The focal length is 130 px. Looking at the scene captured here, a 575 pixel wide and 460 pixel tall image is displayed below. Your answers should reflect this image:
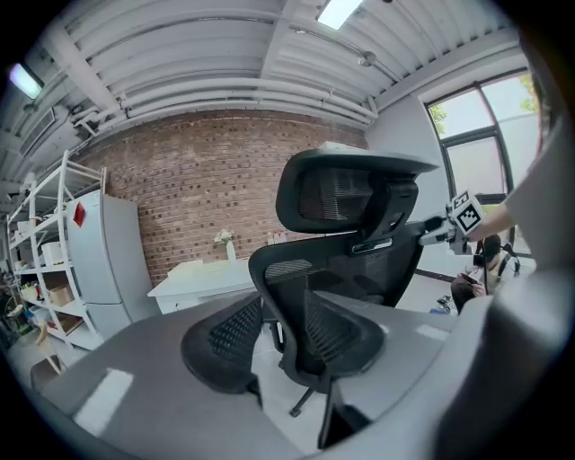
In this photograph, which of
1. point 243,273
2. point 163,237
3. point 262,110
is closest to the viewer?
point 243,273

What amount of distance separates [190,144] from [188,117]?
1.362ft

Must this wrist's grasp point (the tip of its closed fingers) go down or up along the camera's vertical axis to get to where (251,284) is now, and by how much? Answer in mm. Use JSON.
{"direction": "down", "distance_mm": 341}

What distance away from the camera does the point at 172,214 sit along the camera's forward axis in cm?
119.1

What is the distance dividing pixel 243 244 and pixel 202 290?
0.715 meters

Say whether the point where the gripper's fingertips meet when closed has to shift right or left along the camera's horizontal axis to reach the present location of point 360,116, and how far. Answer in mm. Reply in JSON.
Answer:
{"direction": "right", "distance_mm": 1195}

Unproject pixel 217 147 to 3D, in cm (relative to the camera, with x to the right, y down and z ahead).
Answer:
(-77.5, -90.3, 131.8)

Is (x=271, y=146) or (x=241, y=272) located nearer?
(x=241, y=272)

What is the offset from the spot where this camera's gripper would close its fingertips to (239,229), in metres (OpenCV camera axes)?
(-0.520, -0.028, 1.330)

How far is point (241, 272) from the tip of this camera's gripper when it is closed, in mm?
1045

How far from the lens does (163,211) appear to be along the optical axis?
115.3 centimetres

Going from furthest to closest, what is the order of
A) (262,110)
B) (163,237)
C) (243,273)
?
1. (262,110)
2. (163,237)
3. (243,273)

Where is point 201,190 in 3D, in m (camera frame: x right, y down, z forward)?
(-0.901, -0.388, 1.288)

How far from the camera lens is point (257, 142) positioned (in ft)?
4.814

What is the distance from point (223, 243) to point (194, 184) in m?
0.715

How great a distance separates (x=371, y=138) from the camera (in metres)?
1.982

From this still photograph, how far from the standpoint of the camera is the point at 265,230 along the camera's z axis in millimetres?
1538

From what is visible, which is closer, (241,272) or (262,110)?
(241,272)

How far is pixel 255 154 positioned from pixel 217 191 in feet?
2.011

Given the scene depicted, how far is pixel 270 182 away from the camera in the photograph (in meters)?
1.542

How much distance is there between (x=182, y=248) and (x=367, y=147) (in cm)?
324.9

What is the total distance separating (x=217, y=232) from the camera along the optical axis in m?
1.360

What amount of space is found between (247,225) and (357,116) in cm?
232.7

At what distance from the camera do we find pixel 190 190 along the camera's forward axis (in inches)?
49.10

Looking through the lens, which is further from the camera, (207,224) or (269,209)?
(269,209)

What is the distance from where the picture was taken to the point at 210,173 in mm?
1310

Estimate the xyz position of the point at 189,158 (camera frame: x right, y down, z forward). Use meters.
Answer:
(-1.071, -0.759, 1.217)
